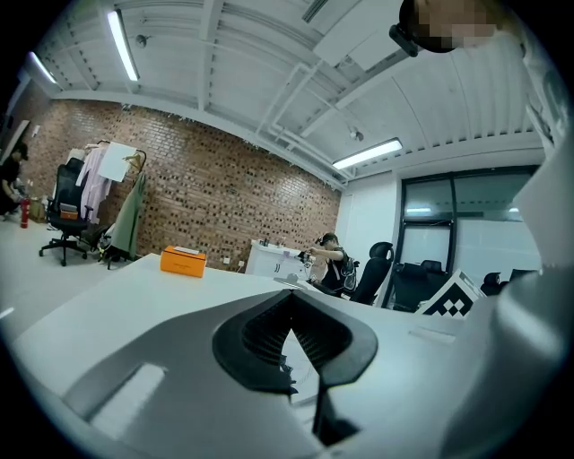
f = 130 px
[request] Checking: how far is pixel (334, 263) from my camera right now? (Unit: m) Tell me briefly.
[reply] Around 1.30 m.
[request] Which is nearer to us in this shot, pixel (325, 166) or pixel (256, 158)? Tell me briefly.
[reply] It looks like pixel (256, 158) is nearer.
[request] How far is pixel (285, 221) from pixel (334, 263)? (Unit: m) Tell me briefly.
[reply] Somewhere around 1.37 m.
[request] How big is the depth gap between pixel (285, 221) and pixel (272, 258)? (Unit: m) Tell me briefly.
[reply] By about 0.59 m.
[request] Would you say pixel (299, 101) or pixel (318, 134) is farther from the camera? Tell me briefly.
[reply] Pixel (318, 134) is the more distant one.
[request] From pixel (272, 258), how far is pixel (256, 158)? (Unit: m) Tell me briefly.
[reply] I get 1.71 m.
